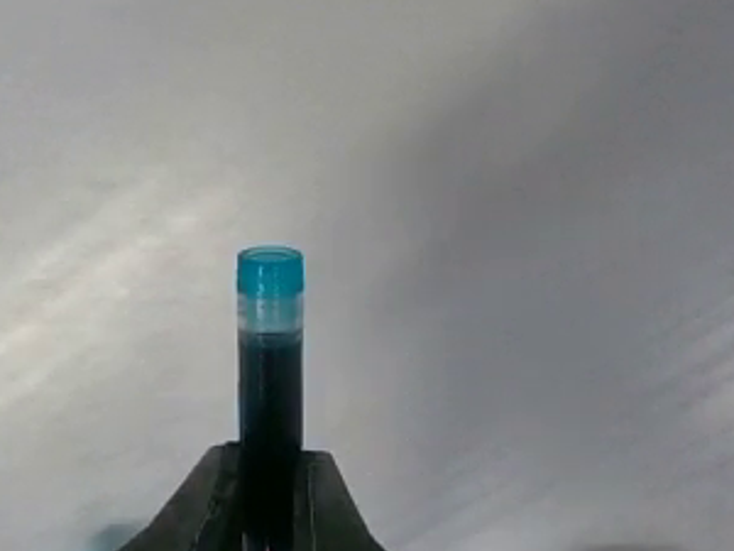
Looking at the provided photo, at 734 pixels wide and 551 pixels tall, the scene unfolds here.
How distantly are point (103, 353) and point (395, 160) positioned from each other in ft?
0.245

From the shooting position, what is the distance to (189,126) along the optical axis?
0.643ft

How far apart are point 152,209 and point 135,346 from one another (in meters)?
0.030

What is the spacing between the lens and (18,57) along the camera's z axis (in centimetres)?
19.5

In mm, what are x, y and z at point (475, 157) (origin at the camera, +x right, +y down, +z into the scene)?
(21, -23, 195)

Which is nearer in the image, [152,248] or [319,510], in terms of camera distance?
[319,510]

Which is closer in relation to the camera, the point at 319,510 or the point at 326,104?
the point at 319,510

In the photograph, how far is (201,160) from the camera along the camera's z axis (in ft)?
0.646

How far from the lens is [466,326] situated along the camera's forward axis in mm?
201

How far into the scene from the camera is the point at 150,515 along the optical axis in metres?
0.211

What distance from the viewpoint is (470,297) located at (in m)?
0.200

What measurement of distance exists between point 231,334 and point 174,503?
0.091 metres

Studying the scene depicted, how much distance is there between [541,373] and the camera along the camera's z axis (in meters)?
0.202

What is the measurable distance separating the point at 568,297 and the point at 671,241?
23 millimetres

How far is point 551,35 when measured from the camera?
0.190m

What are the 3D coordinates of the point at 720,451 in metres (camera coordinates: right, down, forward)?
(0.074, 0.037, 0.203)

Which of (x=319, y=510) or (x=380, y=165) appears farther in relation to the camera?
(x=380, y=165)

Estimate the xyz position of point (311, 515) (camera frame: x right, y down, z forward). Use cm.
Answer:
(-0.6, 2.8, 10.9)

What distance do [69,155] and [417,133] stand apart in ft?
0.235

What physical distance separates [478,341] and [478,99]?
0.160 feet

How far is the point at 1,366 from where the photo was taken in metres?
0.207
